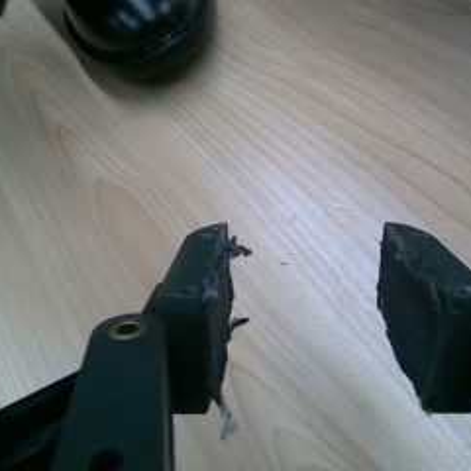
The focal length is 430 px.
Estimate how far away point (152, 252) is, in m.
0.204
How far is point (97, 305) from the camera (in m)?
0.195
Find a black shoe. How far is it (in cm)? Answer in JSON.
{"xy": [138, 34], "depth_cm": 22.8}
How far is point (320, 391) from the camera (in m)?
0.160
